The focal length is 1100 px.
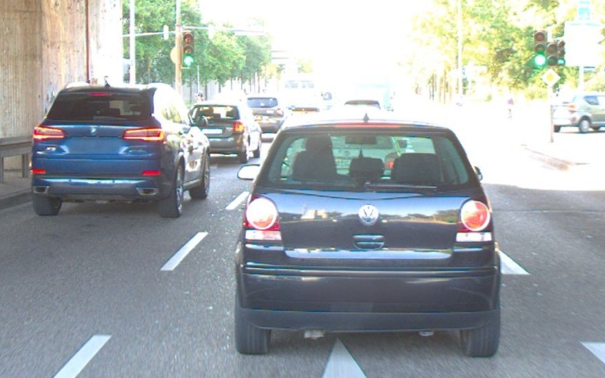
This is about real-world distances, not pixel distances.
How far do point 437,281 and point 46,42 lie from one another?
1816cm

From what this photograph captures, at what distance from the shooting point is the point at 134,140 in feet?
45.2

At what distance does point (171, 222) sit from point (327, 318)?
8.52 meters

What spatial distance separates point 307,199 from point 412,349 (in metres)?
1.18

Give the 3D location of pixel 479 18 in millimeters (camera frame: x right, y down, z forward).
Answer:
(12735, -11650, 78600)

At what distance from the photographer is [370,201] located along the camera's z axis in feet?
19.9

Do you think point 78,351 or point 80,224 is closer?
point 78,351

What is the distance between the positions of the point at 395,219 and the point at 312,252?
0.49 m

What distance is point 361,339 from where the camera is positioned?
20.1 ft

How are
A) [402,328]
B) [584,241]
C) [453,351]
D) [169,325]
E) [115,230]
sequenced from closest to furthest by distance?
[402,328] → [453,351] → [169,325] → [584,241] → [115,230]

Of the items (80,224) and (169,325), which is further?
(80,224)

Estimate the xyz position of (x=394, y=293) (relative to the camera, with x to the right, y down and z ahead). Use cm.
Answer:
(50, 53, 601)

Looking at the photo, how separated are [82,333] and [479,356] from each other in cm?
267

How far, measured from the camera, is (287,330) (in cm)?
604

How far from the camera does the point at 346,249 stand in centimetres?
609

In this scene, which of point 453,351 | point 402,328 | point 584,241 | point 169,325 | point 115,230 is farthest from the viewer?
point 115,230

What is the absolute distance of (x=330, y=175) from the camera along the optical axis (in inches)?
242

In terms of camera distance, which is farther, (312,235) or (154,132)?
(154,132)

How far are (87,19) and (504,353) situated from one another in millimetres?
21429

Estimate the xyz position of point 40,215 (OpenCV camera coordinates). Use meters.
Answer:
(-3.44, 0.33, 14.53)

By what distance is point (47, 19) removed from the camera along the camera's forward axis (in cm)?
2287

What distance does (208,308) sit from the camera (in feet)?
27.8

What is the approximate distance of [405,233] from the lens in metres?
6.09
